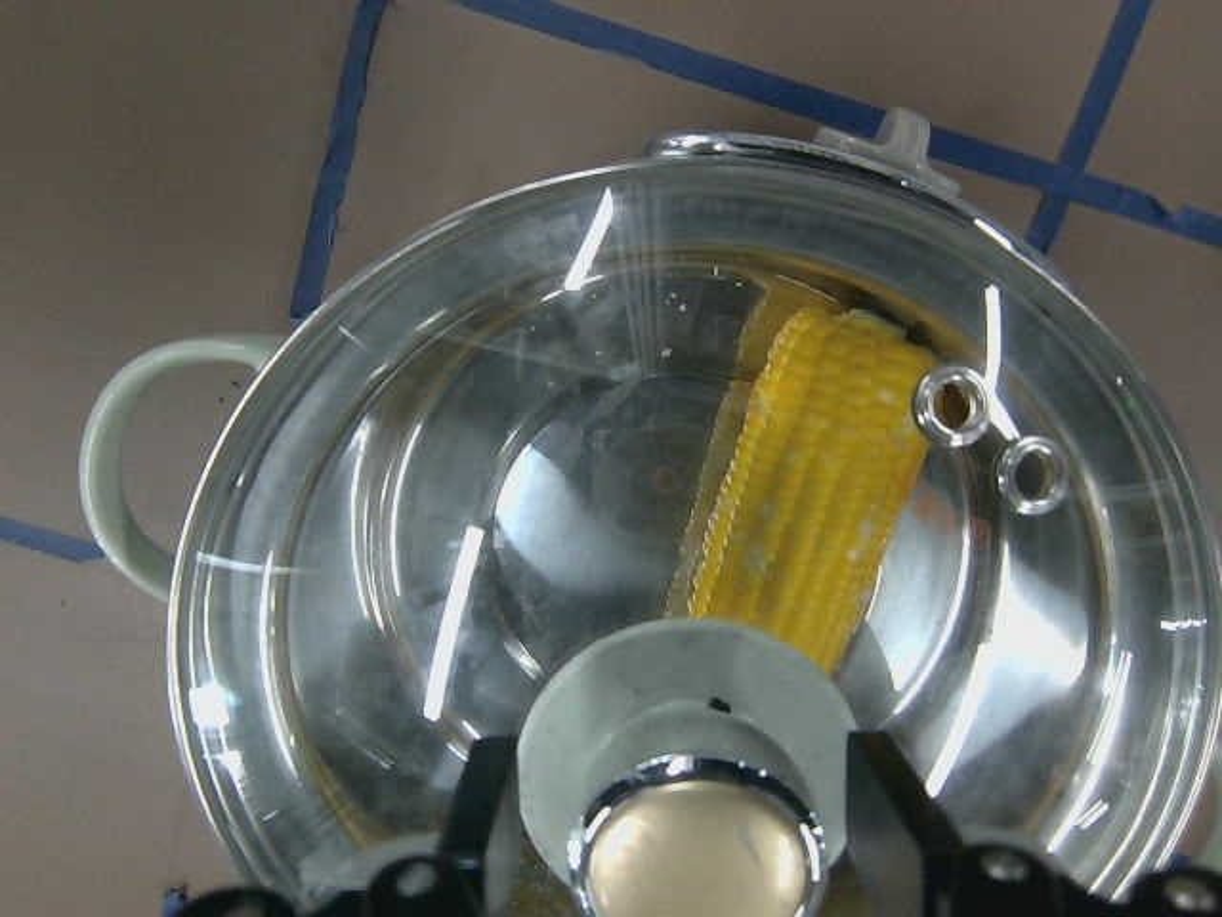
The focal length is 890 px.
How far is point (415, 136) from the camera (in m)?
0.308
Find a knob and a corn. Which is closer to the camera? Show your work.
Knob: at (699, 860), depth ~ 14.8 cm
Corn: at (812, 495), depth ~ 23.5 cm
Compare the depths: 14.8 < 23.5
Closer to the camera: knob
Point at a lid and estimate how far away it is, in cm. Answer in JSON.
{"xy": [382, 574], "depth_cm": 25.4}
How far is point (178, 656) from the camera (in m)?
0.203
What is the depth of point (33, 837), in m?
0.384
